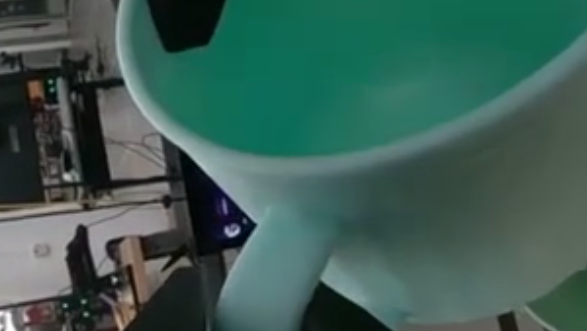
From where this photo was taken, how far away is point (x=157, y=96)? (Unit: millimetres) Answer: About 103 millimetres
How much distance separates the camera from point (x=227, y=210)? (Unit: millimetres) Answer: About 2302 millimetres
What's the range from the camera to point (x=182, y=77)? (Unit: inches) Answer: About 4.5 inches
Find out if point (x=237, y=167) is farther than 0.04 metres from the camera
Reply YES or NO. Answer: YES
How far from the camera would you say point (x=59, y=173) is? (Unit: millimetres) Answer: About 2645 millimetres
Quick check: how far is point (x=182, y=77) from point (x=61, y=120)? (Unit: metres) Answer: About 2.760 metres
